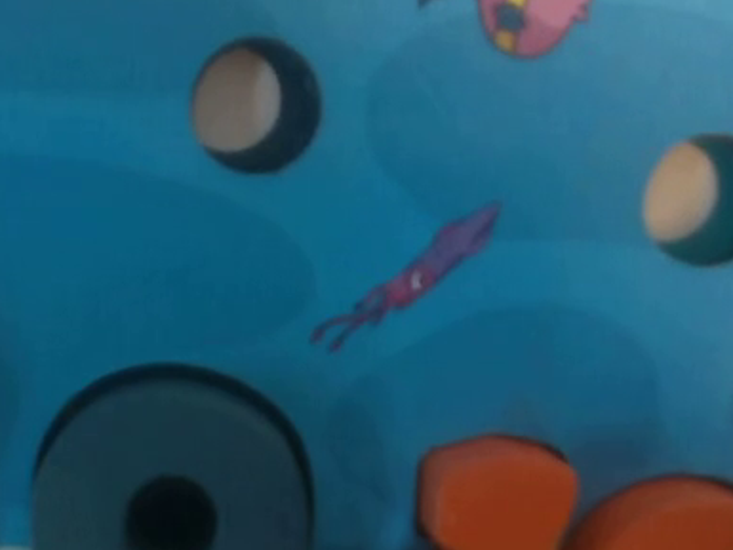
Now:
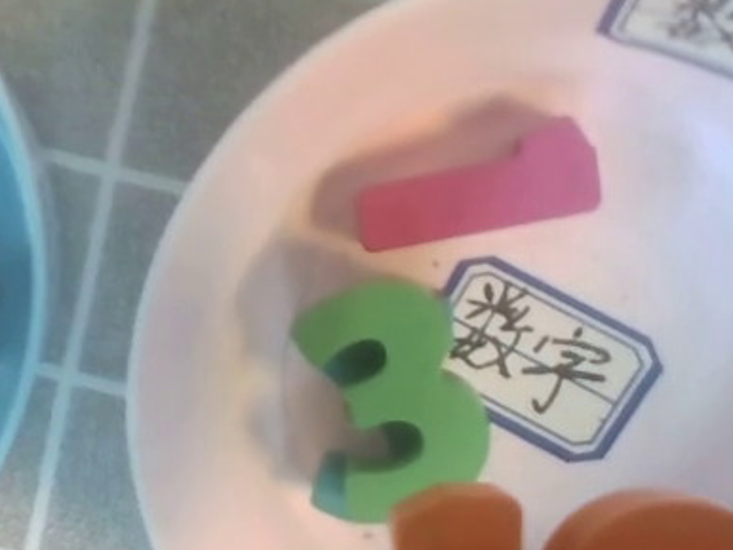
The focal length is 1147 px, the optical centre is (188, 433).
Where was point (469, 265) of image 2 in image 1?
out of view
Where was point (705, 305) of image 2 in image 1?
out of view
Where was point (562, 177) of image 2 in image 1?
out of view
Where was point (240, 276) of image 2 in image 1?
out of view
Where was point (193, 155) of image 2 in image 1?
out of view
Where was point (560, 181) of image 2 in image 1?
out of view
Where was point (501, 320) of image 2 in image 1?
out of view
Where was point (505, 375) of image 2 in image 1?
out of view
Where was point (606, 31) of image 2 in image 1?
out of view
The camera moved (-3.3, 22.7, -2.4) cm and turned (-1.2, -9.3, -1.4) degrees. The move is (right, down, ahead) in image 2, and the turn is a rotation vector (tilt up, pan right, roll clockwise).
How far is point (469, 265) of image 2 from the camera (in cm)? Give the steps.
Same point in image 1: out of view, so can't triangulate
Estimated depth ≈ 20.1 cm
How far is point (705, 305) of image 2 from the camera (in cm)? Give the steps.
Same point in image 1: out of view, so can't triangulate
Estimated depth ≈ 19.5 cm
